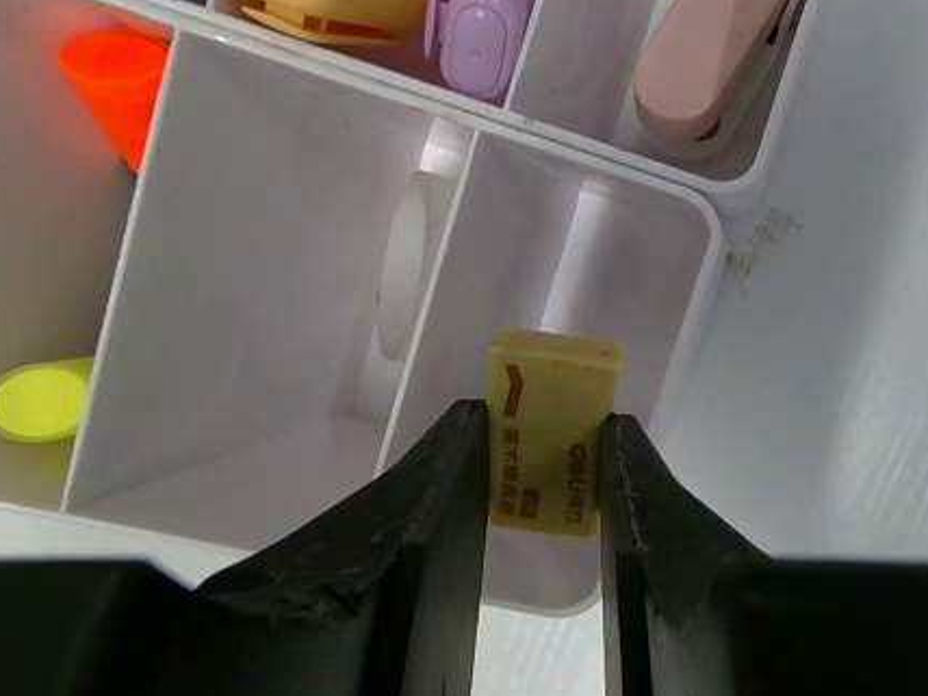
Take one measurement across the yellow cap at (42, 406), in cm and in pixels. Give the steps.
Real size ≈ 1.5 cm
Opposite edges: (37, 365), (47, 440)
Size in the image = sqrt((47 - 37)^2 + (440 - 365)^2) = 76 px
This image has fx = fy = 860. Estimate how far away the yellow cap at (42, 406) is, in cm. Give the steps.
Distance from the camera = focal length * real size / size in the image = 860 * 1.5 / 76 = 17.0 cm
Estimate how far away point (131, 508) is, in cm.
16.5
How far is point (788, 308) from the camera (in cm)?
24.0
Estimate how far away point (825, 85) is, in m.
0.236
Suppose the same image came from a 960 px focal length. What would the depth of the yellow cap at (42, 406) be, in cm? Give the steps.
Distance from the camera = focal length * real size / size in the image = 960 * 1.5 / 76 = 18.9 cm
